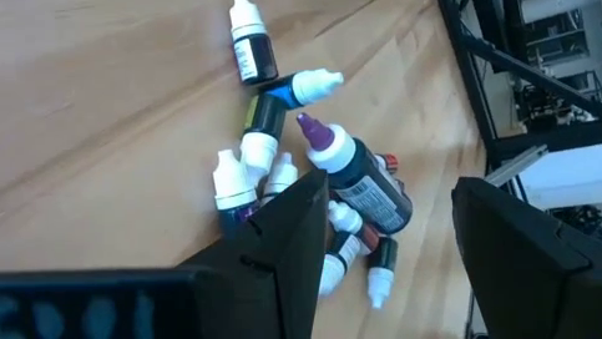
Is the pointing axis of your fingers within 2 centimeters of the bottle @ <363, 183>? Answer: No
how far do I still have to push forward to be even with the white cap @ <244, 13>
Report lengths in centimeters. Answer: 8.5
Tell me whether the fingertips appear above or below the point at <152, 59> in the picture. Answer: Below
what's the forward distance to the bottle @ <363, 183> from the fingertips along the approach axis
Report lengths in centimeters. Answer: 8.9
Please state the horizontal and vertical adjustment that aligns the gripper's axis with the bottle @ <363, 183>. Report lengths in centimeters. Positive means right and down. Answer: [-0.7, 4.8]
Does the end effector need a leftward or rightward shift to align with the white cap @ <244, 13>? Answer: left
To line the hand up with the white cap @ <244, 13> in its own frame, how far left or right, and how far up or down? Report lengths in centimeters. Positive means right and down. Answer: [-6.0, -3.8]
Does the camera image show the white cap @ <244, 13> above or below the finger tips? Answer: Above
